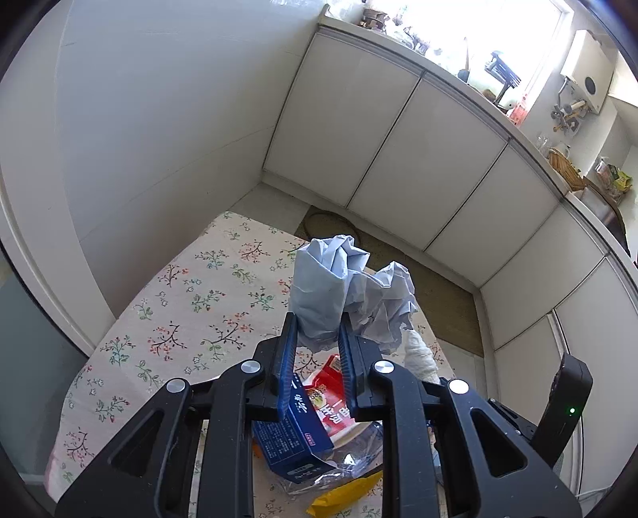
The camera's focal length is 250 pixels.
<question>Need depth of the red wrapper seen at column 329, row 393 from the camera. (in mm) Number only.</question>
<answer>277</answer>
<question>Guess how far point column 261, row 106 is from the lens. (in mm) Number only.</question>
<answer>650</answer>
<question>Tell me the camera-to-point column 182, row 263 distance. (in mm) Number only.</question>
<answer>352</answer>
